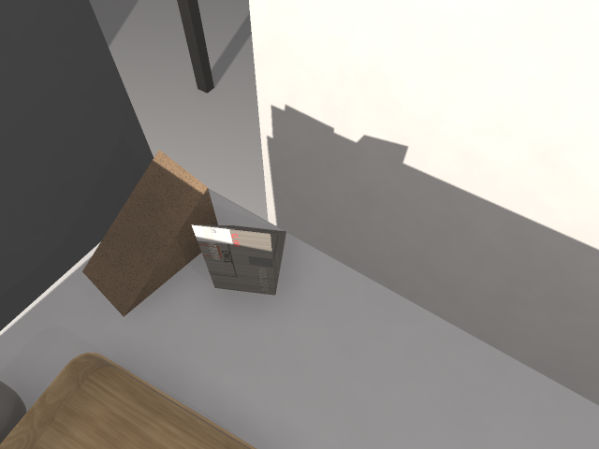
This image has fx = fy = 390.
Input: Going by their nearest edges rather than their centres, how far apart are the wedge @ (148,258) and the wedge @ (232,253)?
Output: 1 cm
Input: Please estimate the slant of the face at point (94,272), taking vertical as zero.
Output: 56 degrees
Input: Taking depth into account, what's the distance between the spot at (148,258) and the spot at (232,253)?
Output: 11 cm
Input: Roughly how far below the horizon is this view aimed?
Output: 55 degrees
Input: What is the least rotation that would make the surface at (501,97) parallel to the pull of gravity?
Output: 0 degrees
